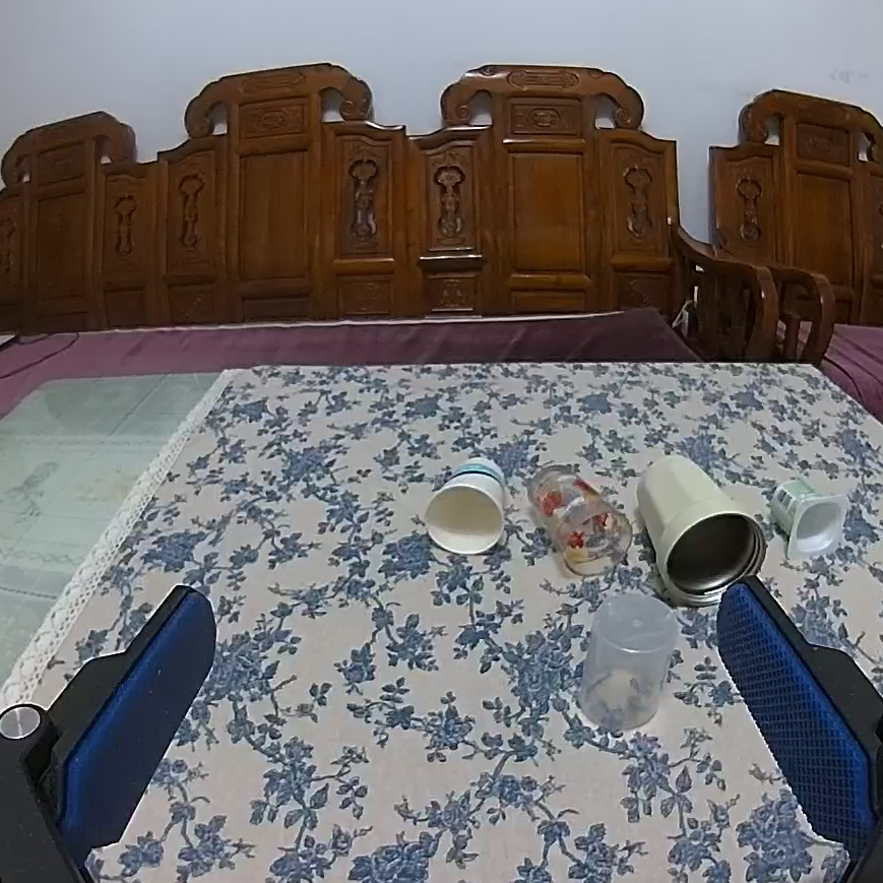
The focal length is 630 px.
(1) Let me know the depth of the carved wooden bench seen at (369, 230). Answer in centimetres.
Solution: 155.5 cm
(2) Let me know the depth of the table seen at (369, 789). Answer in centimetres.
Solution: 34.0 cm
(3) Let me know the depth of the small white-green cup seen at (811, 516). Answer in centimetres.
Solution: 52.2 cm
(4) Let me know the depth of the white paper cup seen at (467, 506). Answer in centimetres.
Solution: 55.1 cm
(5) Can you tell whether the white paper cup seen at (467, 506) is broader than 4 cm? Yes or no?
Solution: yes
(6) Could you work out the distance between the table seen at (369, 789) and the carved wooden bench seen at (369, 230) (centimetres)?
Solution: 141.9 cm
